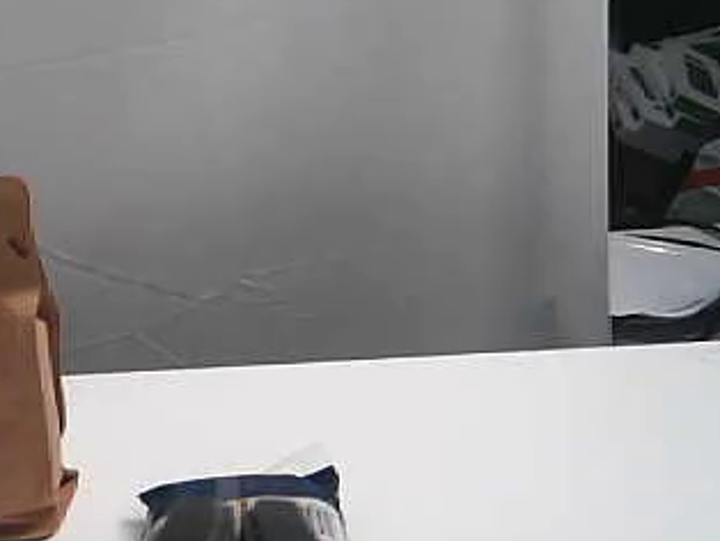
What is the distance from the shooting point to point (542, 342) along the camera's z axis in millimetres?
1068

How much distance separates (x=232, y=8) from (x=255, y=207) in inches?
6.69

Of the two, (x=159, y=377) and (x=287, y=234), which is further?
(x=287, y=234)

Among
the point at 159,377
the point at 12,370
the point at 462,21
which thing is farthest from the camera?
the point at 462,21

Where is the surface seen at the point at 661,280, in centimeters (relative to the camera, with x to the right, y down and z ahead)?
(37.5, 1.5, 148.9)

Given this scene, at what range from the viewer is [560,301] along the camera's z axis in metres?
1.05

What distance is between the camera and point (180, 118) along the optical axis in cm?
95.3

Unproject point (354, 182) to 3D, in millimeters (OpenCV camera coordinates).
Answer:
(-6, -76, 991)

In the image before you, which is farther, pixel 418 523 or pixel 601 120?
pixel 601 120

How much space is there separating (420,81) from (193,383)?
373 mm

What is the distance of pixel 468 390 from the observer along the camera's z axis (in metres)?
0.70

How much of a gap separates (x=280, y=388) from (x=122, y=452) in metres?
0.12

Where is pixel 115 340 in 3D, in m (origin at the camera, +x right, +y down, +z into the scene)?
(-0.222, 0.064, 1.012)

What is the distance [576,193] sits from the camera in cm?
101.3

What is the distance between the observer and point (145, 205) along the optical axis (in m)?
0.97

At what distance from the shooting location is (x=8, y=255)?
0.53 metres

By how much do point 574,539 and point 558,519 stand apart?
0.02 metres

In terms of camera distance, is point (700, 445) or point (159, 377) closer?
point (700, 445)

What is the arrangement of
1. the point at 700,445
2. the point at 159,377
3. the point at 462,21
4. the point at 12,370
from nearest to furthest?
the point at 12,370 < the point at 700,445 < the point at 159,377 < the point at 462,21

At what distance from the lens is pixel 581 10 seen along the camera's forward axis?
37.71 inches

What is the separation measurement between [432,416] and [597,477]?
0.11 m

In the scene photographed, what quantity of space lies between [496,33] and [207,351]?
37.3 cm

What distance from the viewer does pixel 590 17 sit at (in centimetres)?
96.1
